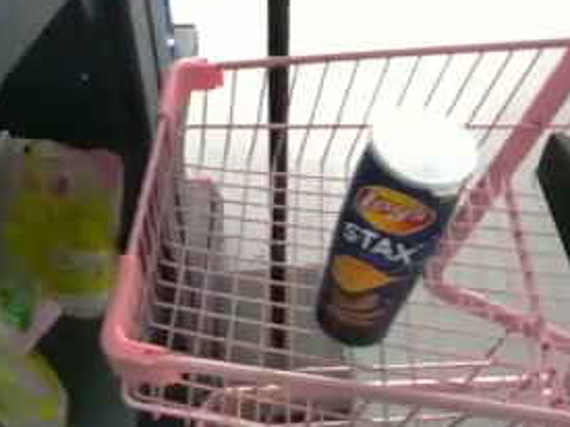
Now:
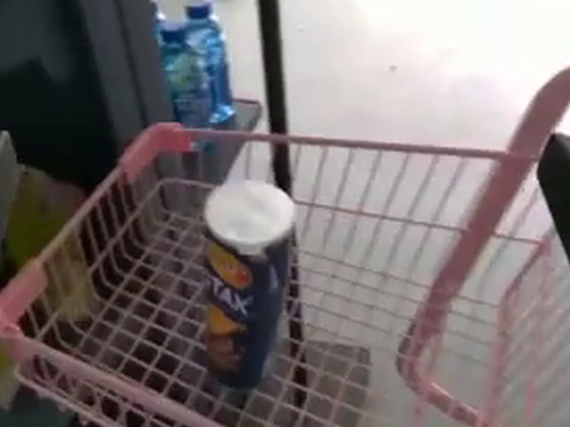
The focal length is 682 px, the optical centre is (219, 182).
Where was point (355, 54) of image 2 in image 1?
out of view
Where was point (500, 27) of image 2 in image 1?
out of view
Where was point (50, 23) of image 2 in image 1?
out of view
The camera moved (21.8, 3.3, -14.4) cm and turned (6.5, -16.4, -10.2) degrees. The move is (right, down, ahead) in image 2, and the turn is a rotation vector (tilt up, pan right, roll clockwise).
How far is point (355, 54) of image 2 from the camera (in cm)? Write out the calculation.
Match in image 1: out of view, so can't triangulate
Depth ~ 228.5 cm
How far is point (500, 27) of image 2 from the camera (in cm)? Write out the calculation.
Match in image 1: out of view, so can't triangulate
Depth ~ 227.2 cm
